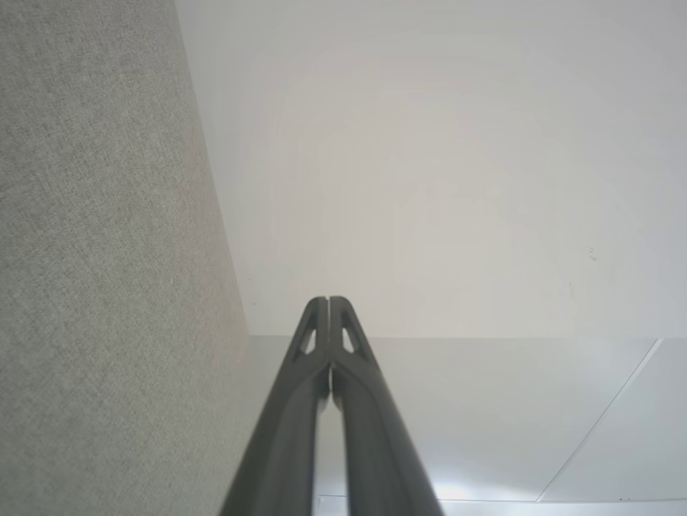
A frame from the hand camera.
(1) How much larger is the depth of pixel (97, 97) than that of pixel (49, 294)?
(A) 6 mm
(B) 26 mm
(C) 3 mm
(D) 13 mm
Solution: B
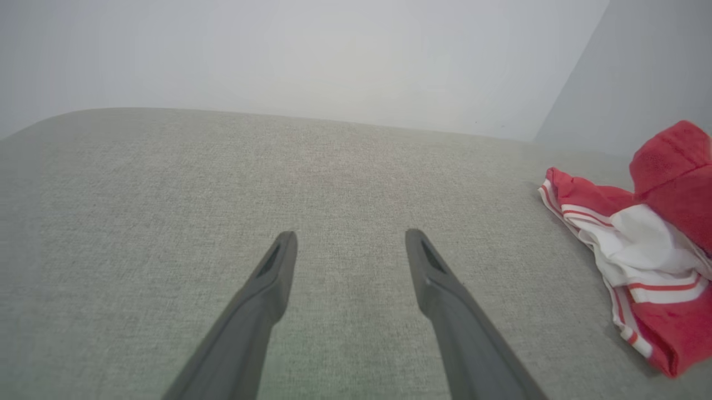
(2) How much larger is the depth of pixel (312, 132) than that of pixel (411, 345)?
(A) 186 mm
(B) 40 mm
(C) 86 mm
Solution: A
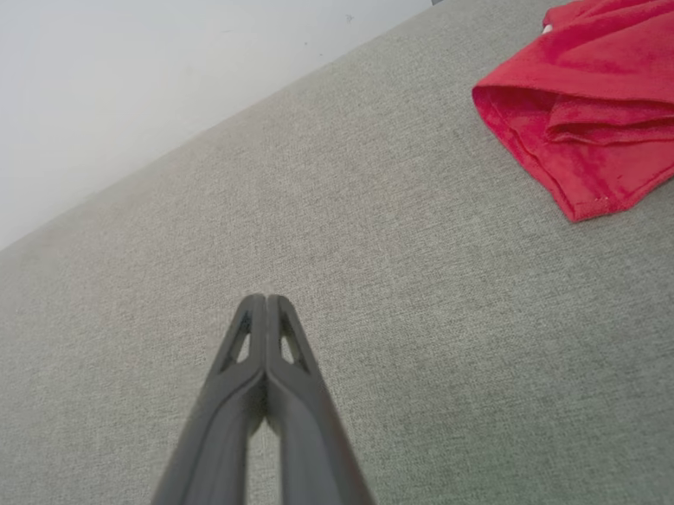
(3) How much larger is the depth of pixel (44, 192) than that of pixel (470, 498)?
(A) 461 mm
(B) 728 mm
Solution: A
